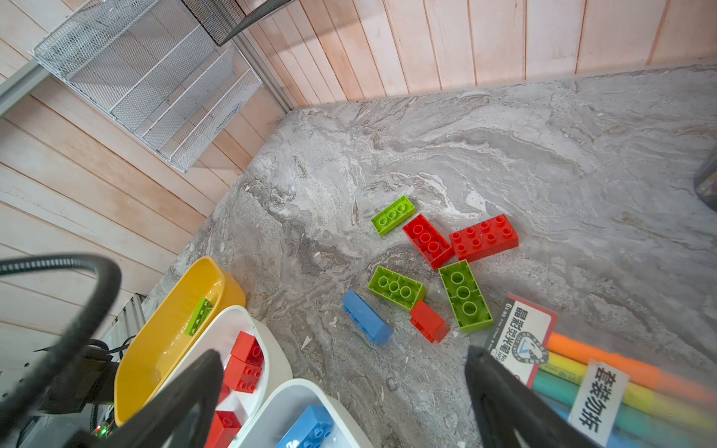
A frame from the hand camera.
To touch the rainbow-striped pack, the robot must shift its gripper twenty centimetres to the right, nine centimetres down and five centimetres forward.
